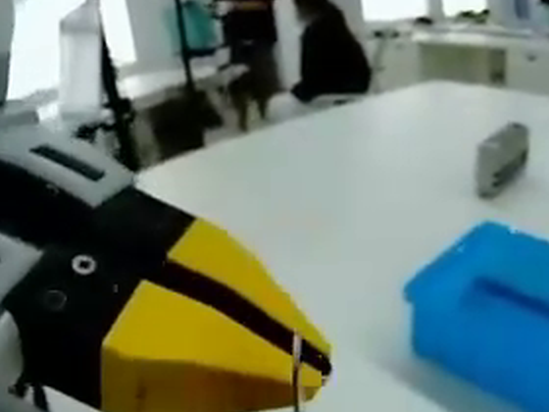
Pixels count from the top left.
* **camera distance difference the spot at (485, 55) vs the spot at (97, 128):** 230 cm.
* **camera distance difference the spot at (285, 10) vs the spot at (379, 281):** 331 cm.
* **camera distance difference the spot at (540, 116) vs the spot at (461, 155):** 15 cm.
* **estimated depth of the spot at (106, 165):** 12 cm.
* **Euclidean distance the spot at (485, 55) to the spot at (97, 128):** 331 cm.
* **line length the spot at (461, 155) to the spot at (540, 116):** 34 cm.
